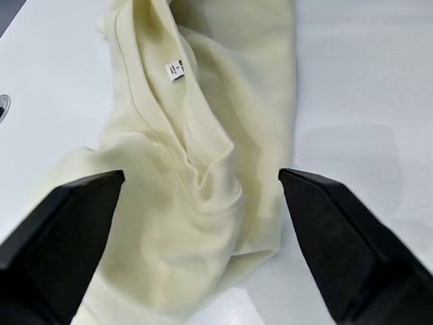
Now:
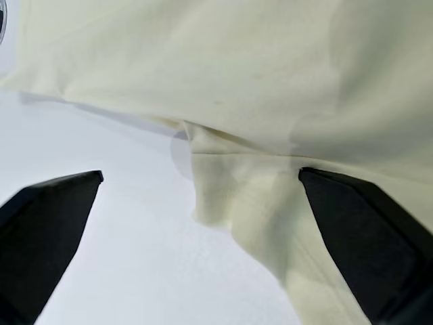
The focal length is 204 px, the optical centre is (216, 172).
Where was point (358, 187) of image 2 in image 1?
on the gripper
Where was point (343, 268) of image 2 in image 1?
on the gripper
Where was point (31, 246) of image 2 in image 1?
on the gripper
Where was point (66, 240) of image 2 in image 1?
on the gripper
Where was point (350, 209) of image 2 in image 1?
on the gripper
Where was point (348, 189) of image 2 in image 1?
on the gripper
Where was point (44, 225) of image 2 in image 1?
on the gripper
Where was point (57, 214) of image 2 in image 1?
on the gripper
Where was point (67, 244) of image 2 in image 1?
on the gripper
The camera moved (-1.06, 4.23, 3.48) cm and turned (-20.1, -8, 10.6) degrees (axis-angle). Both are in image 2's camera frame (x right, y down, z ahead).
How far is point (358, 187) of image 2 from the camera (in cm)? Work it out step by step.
Match in image 1: it moves with the camera, so can't triangulate
Depth by eye ≈ 6.6 cm
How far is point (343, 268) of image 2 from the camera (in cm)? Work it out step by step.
Match in image 1: it moves with the camera, so can't triangulate
Depth by eye ≈ 7.0 cm
